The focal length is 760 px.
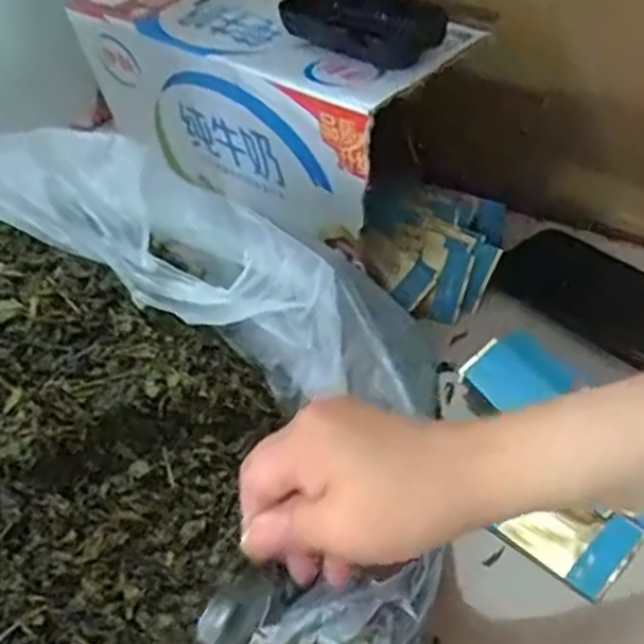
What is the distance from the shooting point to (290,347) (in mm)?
417

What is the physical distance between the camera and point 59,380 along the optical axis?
0.377 metres

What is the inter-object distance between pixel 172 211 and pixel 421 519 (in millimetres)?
227

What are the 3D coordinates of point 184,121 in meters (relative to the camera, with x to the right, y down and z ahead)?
(-0.111, -0.162, 0.625)

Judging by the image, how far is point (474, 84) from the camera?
0.582m

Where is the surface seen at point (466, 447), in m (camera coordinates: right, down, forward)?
(0.055, 0.048, 0.287)

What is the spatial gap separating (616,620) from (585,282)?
260mm

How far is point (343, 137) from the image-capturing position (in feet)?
1.529

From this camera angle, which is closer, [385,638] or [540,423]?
[540,423]

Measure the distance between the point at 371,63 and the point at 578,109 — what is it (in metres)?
0.166

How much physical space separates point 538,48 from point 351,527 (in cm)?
38.1

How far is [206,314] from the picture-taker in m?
0.413

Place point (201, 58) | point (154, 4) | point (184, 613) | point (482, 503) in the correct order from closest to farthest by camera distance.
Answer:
1. point (482, 503)
2. point (184, 613)
3. point (201, 58)
4. point (154, 4)

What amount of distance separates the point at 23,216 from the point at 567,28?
1.164ft

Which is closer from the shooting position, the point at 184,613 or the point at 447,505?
the point at 447,505

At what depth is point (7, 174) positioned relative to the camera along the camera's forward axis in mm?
402

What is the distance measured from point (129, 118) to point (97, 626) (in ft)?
1.598

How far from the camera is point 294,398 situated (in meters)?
0.421

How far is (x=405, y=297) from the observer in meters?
0.593

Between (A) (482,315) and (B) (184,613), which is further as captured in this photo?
(A) (482,315)

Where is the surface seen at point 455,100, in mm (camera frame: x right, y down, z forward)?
(107, -176, 605)

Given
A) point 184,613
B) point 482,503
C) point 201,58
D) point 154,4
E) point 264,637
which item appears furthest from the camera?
point 154,4

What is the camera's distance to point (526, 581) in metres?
0.424
